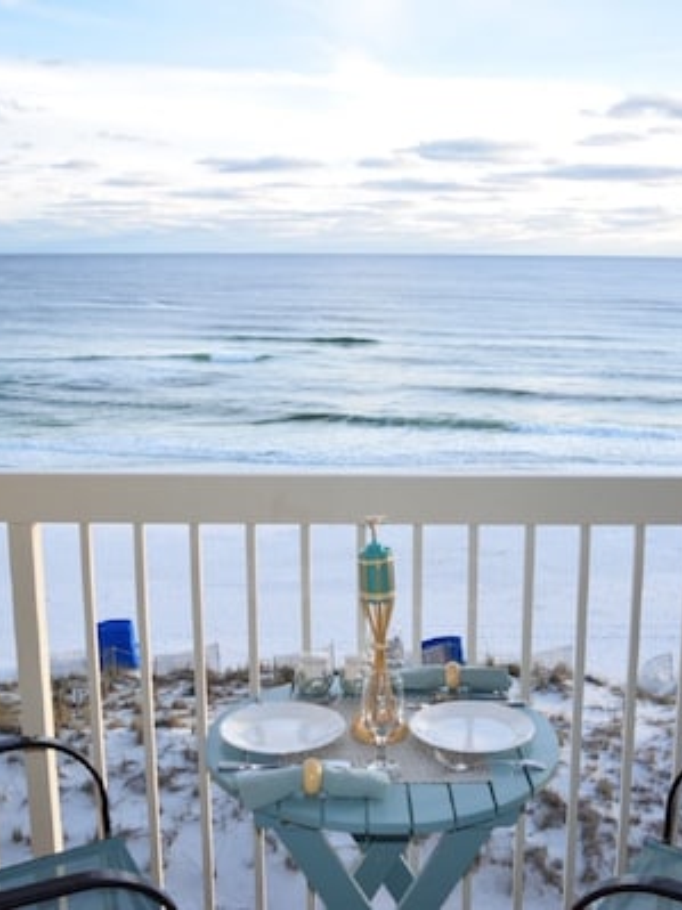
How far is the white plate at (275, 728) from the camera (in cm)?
161.3
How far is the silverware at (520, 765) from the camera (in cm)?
151.4
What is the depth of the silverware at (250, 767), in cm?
151.1
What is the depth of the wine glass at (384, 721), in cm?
160.7
